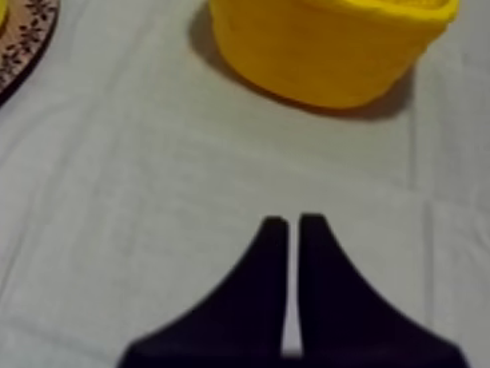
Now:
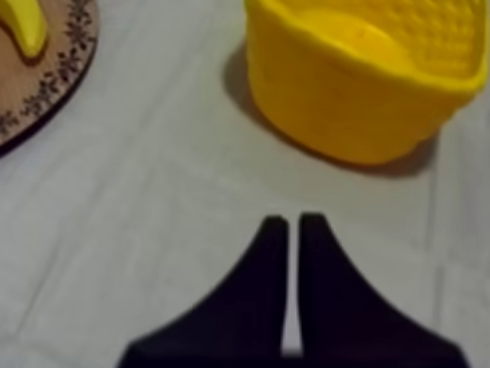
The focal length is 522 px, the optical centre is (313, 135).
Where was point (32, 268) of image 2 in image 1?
[4, 241]
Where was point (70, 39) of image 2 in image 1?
[30, 11]
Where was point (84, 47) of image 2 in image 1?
[45, 17]
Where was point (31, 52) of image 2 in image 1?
out of view
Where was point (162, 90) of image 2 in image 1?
[127, 53]
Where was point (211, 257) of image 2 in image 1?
[188, 213]
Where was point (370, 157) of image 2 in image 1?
[345, 100]
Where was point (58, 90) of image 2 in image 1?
[20, 61]
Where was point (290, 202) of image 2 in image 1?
[266, 152]
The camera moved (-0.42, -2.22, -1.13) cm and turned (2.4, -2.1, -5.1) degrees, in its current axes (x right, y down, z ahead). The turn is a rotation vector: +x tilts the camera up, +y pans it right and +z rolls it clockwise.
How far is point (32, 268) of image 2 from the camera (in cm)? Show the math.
In image 1: (4, 241)
Lens distortion: too large to triangulate
Depth by eye ≈ 25.7 cm
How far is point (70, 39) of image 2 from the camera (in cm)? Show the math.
In image 1: (30, 11)
Lens distortion: too large to triangulate
Depth by eye ≈ 36.4 cm
